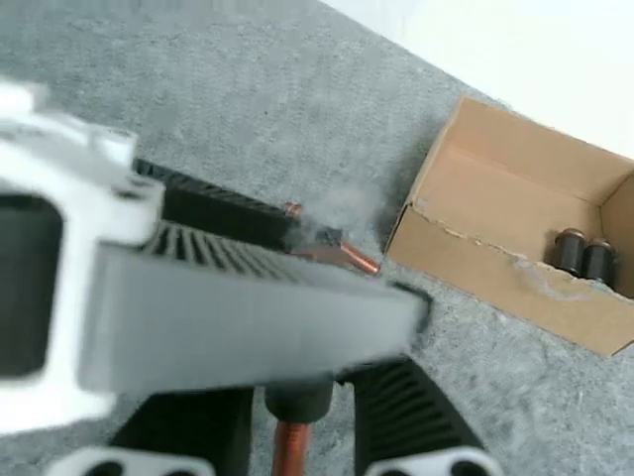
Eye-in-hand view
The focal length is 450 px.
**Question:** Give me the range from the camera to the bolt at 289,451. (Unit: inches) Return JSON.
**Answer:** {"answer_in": 4.6}

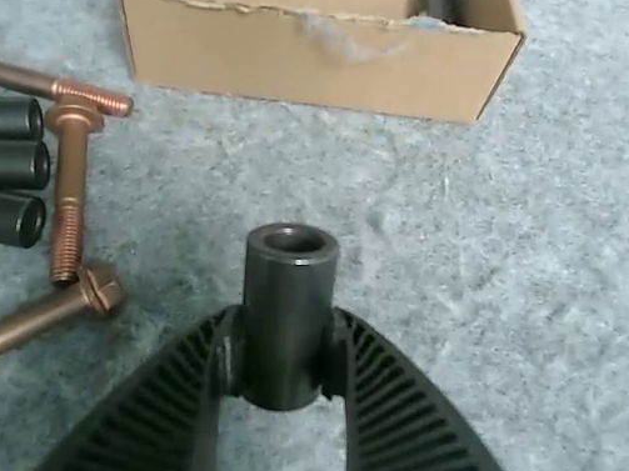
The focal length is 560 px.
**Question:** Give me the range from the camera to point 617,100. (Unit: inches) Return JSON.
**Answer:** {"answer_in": 11.0}

